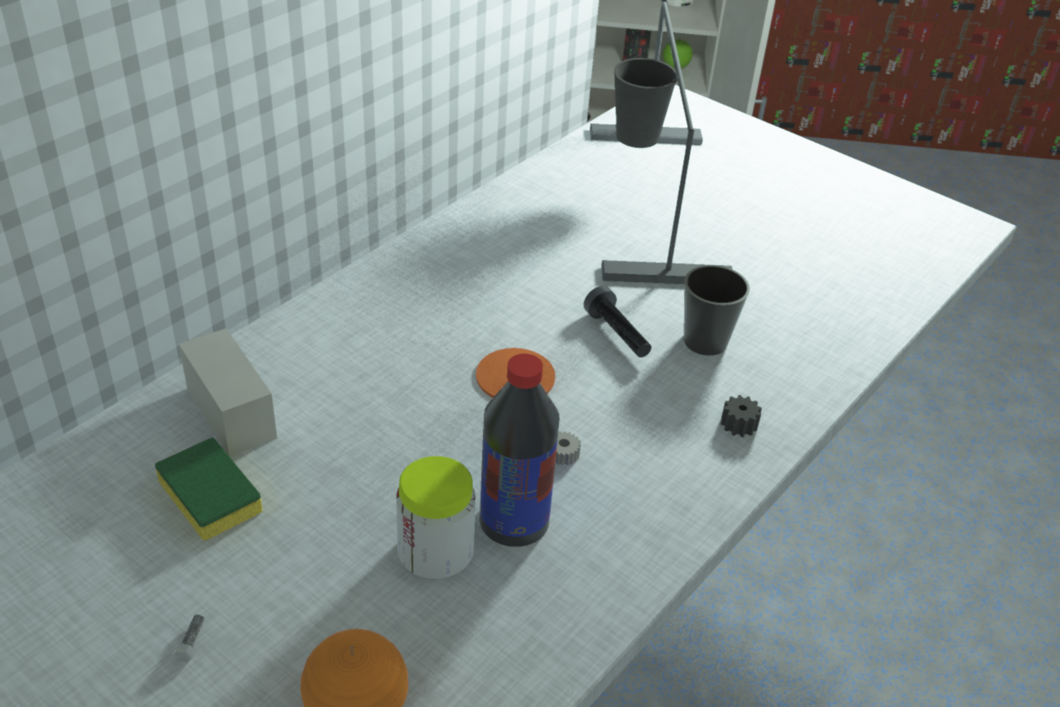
As far as I can tell, the cup at pixel (708, 317) is 1.26 meters from the camera.
Measured from the camera, the sponge at pixel (209, 488) is 1.08 meters away.
As for the surface at (617, 70) and the bottle at pixel (518, 456), the farther away is the surface at (617, 70).
Comparing the bolt at pixel (189, 640) with the surface at (168, 252), the object at greater depth is the surface at (168, 252).
Straight-line distance, the bottle at pixel (518, 456) to the sponge at pixel (209, 488): 0.30 meters.
The depth of the surface at (744, 416) is 1.19 meters.
Measured in 3D, the distance from the cup at pixel (708, 317) to the bolt at pixel (189, 640) is 0.62 meters.
